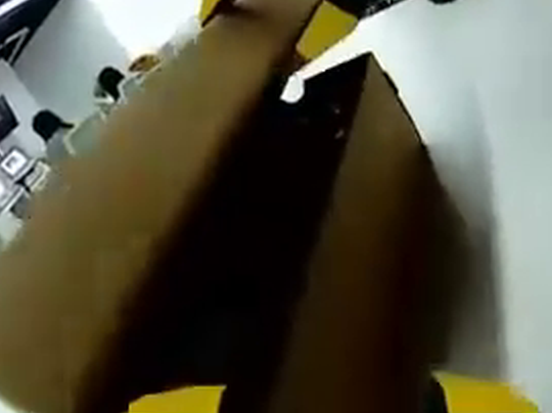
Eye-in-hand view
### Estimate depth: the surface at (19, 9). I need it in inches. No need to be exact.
Approximately 183 inches.

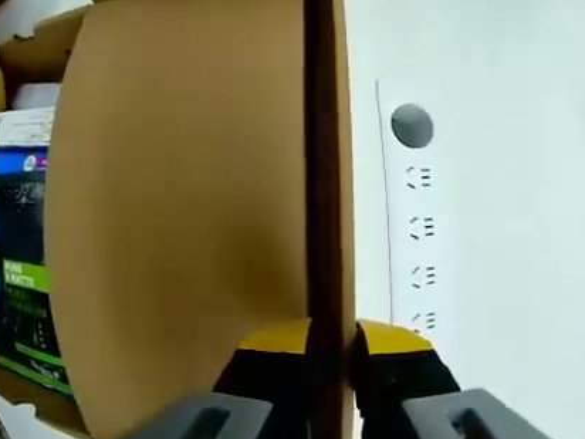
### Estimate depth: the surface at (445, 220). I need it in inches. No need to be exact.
Approximately 9 inches.

